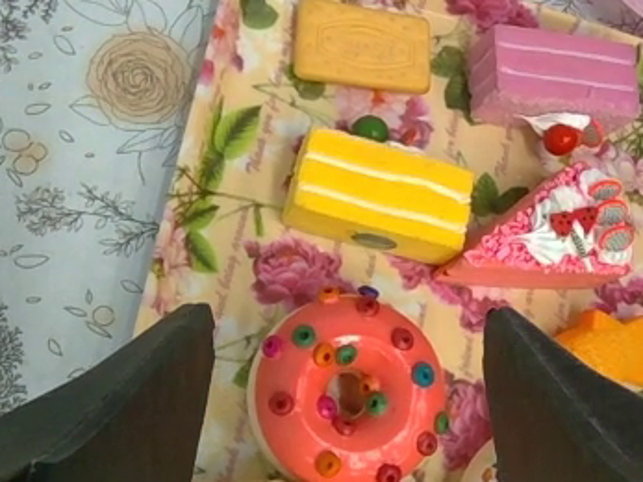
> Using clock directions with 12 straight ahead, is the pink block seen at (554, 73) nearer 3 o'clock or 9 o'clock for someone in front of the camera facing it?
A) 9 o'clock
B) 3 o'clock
A
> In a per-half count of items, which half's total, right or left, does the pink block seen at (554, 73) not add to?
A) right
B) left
B
